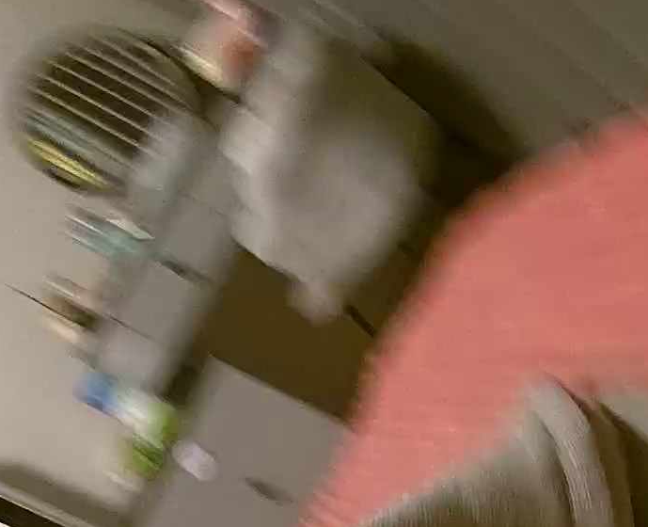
Input: How much farther from the camera is the spot at pixel (x=169, y=45) than the spot at pixel (x=454, y=434)? (in m)
Output: ~1.41 metres
Input: How much farther from the camera is the spot at pixel (x=7, y=229) than the spot at pixel (x=359, y=202)? (in m)
Output: ~0.41 metres
Input: How much farther from the camera is the spot at pixel (x=64, y=316) than the spot at pixel (x=130, y=515)? (in m)
Output: ~0.26 metres
Input: Depth of the spot at pixel (x=617, y=355) from the viewer? (in m)
Output: ~0.29 metres
